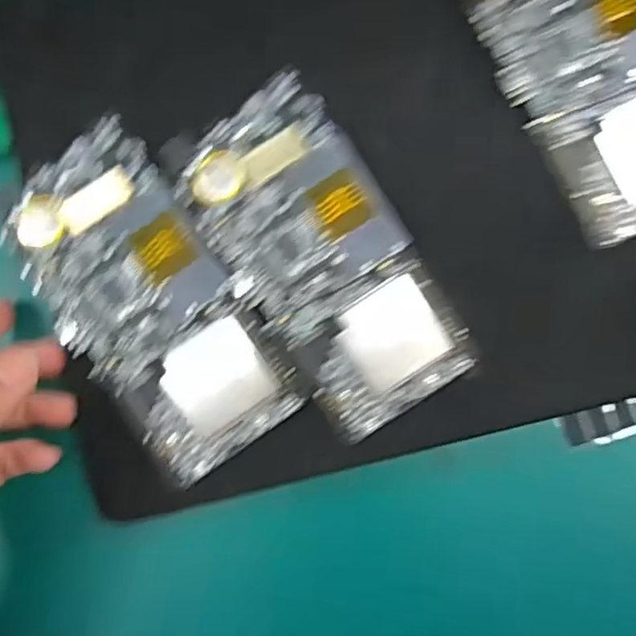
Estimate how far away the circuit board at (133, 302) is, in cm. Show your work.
Endpoints: (44, 164), (233, 456)
Physical span ~ 15.3 cm
Span in pixels = sqrt((233 - 44)**2 + (456 - 164)**2) = 348 px
Focal length ~ 640 px
Distance from the camera = focal length * physical span / span in pixels = 640 * 15.3 / 348 = 28.1 cm
